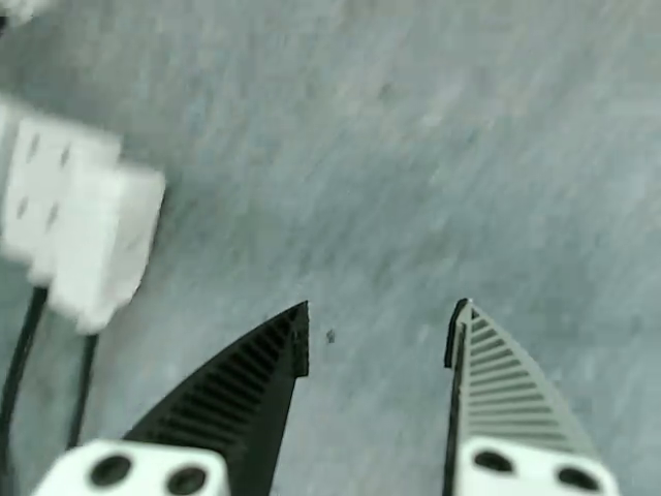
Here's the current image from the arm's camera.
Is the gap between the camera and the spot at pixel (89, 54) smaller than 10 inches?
yes
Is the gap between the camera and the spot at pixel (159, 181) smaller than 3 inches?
no
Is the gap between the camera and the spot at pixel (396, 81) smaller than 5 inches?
no
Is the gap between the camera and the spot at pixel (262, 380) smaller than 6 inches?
yes
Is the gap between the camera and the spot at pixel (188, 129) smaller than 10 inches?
yes
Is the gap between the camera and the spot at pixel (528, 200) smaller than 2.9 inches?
no
